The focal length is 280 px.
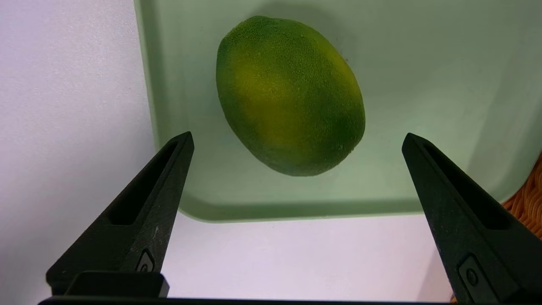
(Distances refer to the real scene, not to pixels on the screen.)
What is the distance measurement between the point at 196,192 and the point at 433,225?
0.496ft

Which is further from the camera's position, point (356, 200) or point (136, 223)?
point (356, 200)

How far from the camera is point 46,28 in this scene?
0.14 meters

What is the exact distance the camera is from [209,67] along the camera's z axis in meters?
0.16

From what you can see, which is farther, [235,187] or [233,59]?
[235,187]

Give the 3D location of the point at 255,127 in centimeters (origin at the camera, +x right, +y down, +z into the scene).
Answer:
(-0.8, -1.2, 12.3)

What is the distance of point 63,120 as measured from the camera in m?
0.17

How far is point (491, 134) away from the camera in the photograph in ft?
0.69

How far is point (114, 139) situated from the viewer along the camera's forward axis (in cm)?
17.4

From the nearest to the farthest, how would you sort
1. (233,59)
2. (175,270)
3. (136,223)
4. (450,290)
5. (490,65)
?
(136,223) → (233,59) → (490,65) → (175,270) → (450,290)

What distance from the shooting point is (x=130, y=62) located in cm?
15.6

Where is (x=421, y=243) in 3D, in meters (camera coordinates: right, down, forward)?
(0.137, 0.083, 0.252)

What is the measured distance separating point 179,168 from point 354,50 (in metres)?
0.13

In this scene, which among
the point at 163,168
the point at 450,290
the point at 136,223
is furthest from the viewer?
the point at 450,290

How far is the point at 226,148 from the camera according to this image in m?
0.18

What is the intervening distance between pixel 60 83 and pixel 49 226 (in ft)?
0.35

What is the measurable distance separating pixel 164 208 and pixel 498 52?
0.733ft

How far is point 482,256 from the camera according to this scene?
0.07 m

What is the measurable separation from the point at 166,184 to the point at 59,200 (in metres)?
0.15

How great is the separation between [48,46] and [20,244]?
0.480 feet

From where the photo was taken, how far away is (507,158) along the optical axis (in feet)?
0.71

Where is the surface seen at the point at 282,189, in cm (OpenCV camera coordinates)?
(0.7, 2.6, 20.5)

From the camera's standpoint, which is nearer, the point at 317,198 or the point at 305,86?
the point at 305,86
